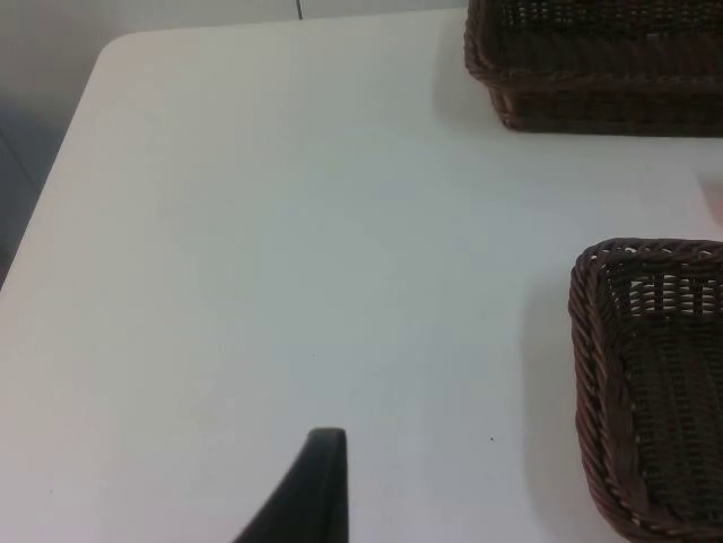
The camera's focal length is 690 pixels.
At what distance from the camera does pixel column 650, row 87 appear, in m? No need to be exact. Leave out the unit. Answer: 0.53
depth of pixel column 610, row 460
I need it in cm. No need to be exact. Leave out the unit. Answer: 34
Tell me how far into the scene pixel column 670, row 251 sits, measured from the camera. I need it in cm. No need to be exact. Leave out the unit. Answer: 43
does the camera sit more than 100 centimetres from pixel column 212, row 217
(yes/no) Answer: No.
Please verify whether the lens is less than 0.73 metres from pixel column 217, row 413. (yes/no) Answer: Yes.
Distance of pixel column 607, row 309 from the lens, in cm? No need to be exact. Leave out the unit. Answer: 43
